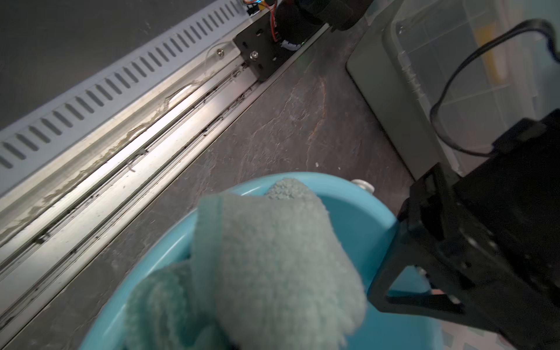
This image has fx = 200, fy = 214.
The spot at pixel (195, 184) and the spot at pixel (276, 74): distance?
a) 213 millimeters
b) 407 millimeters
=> a) 213 millimeters
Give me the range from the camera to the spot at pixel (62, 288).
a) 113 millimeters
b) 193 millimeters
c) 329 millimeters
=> b) 193 millimeters
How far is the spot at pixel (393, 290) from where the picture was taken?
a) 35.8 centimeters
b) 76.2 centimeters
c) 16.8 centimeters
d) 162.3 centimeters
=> c) 16.8 centimeters
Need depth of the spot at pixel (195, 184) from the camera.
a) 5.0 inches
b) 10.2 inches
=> b) 10.2 inches
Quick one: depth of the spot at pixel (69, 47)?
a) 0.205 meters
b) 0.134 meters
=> a) 0.205 meters
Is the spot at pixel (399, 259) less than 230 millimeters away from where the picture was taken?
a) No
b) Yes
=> b) Yes
